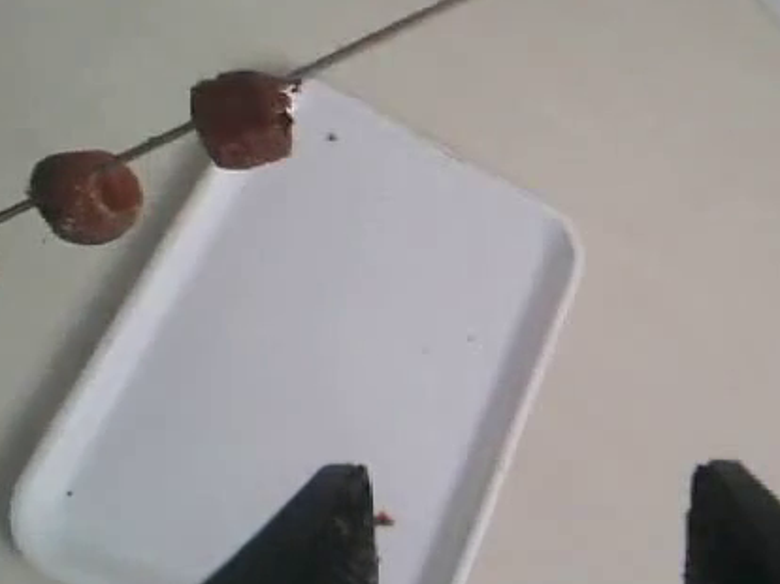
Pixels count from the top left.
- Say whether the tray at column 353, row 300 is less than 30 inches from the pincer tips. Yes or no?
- yes
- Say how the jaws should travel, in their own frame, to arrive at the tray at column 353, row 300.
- 3.4 inches to the left, 4.2 inches down, 13.4 inches forward
